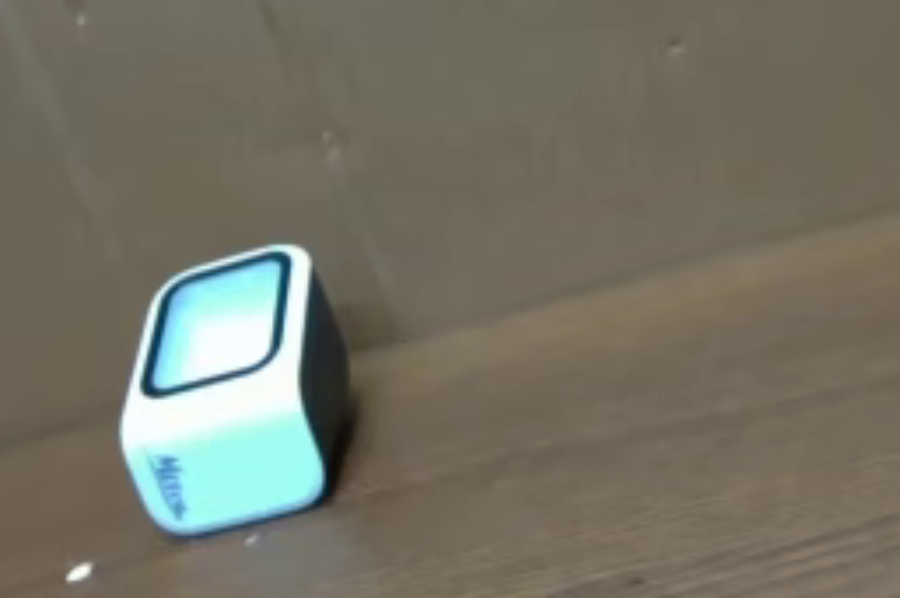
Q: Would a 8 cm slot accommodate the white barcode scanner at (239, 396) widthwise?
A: No
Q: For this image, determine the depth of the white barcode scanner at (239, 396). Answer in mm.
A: 507
